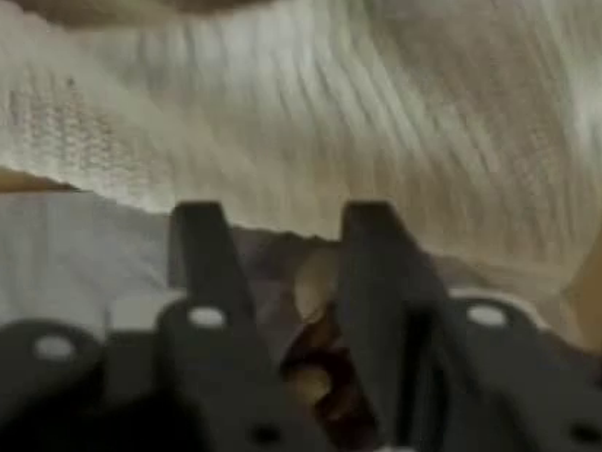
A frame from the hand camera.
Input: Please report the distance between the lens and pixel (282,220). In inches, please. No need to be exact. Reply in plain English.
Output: It's about 9 inches away.
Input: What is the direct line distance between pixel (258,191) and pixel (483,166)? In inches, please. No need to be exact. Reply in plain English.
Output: 2 inches or so.
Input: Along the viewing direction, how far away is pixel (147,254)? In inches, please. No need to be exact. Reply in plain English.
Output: That's 12 inches.
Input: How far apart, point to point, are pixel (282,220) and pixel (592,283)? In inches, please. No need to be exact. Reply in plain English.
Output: 7 inches or so.
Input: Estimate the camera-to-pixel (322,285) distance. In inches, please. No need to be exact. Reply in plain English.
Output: Maybe 12 inches.
